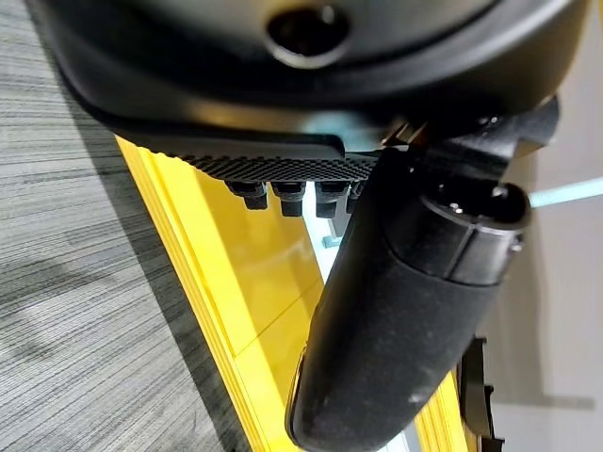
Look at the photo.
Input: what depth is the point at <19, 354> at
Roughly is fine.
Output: 0.42 metres
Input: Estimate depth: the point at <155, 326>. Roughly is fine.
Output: 0.60 metres
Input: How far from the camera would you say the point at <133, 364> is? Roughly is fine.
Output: 0.56 metres
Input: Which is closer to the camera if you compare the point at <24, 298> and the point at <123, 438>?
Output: the point at <24, 298>
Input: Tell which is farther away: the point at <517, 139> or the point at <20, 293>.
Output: the point at <20, 293>
